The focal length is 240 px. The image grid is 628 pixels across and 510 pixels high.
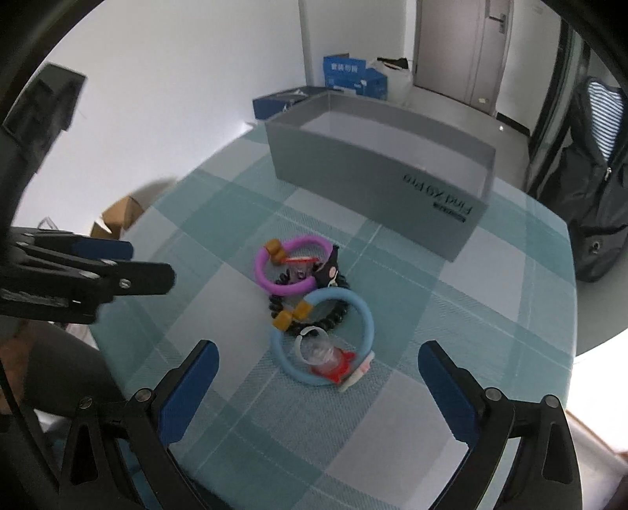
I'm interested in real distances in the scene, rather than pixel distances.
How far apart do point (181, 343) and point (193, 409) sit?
0.284 ft

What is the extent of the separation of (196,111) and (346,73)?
785 mm

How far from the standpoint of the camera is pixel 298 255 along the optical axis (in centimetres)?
17.5

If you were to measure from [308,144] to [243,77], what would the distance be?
3.215 feet

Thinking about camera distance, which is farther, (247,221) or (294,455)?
(247,221)

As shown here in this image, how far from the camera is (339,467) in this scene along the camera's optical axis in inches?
4.01

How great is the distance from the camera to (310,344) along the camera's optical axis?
123 millimetres

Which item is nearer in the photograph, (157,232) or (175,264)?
(175,264)

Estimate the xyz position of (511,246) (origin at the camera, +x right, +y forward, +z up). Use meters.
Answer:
(0.173, 0.168, 0.023)

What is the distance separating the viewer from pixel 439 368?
0.271 ft

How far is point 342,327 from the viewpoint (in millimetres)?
147

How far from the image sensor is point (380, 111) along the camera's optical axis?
195 millimetres

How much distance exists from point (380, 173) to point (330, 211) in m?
0.060

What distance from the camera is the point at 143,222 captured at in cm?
21.0

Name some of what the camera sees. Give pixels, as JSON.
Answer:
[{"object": "coiled band", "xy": [338, 314]}]

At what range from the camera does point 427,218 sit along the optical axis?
0.495ft

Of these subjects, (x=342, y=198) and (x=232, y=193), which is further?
(x=232, y=193)

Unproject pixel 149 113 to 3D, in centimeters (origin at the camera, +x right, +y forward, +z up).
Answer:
(-60.6, 55.3, 56.3)
